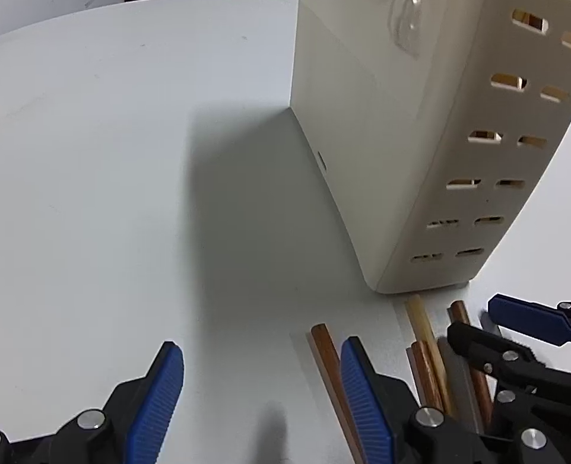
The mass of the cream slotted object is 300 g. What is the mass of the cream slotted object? The cream slotted object has a mass of 300 g.
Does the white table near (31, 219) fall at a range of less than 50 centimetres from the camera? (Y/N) Y
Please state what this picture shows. The picture shows a robotic gripper above a pale surface, near several slender sticks and a cream object with slots.
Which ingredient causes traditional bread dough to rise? Yeast.
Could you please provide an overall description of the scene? A pale, mostly empty surface fills much of the view, with a cream object perforated by rows of slots at the upper right. Several slender brown and tan sticks lie near the lower right. Dark gripper parts with bluish pads extend into the view from the bottom and right edges.
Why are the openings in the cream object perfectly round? They are elongated slots, not round.
